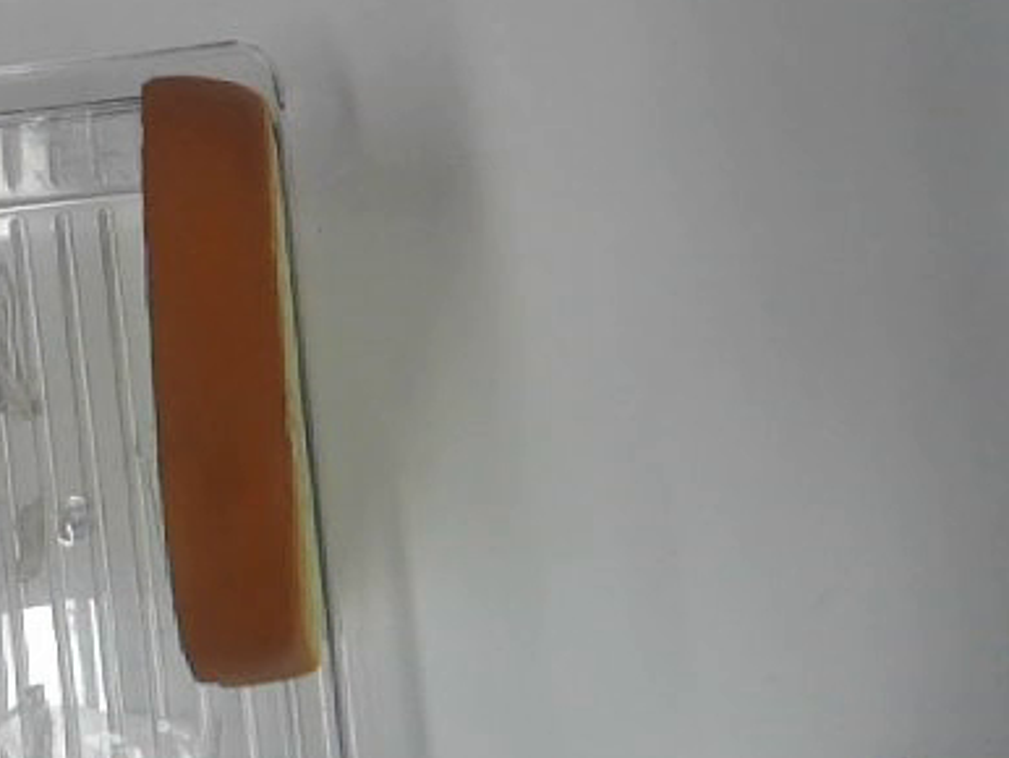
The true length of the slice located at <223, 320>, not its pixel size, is 9.8 cm.
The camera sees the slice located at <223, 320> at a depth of 20.2 cm.
